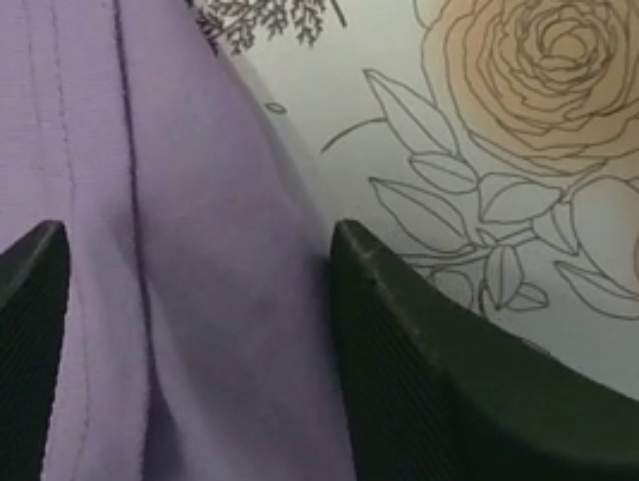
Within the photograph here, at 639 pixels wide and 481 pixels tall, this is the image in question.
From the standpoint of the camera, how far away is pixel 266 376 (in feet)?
0.527

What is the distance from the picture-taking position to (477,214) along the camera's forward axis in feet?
0.481

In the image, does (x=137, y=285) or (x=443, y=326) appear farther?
(x=137, y=285)

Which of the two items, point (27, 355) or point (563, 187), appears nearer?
point (27, 355)

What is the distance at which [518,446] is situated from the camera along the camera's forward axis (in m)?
0.067

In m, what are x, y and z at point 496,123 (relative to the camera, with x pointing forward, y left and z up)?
(0.144, -0.026, 0.018)

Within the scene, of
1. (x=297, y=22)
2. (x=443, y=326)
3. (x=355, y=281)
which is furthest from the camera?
(x=297, y=22)

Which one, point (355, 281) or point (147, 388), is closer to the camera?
point (355, 281)

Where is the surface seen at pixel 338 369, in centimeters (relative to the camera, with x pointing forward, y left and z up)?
(15.7, -0.3, -2.0)

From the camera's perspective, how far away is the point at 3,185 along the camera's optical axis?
0.584ft

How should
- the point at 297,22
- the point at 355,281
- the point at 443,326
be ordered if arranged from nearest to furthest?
the point at 443,326 < the point at 355,281 < the point at 297,22

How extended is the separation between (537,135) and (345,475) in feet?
0.205

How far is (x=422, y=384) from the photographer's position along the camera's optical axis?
90 millimetres

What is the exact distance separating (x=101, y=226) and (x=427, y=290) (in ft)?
0.241

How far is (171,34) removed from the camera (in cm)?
16.1

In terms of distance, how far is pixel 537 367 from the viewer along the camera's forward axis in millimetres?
93

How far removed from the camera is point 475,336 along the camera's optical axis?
0.101 metres

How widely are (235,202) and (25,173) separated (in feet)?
0.150

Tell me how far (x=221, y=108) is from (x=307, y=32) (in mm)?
20

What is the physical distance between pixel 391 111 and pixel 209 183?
0.111 ft

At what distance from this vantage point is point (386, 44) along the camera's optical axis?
5.85 inches

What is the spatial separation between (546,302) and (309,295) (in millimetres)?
37

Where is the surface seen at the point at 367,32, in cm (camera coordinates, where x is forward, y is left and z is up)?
(14.9, -0.8, 3.3)
